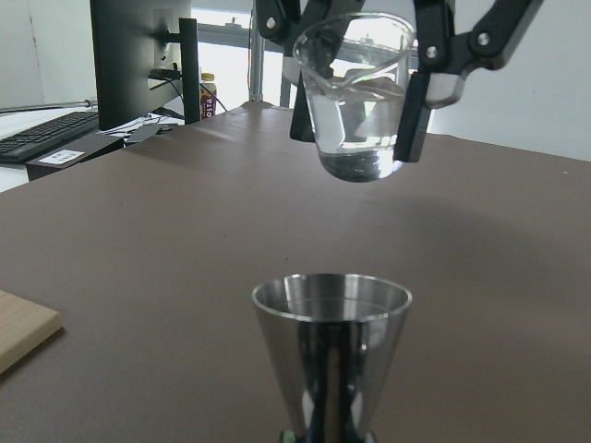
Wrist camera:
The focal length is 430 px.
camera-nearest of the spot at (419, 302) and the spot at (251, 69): The spot at (419, 302).
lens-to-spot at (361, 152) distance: 0.182 m.
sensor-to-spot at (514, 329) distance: 0.450 m.
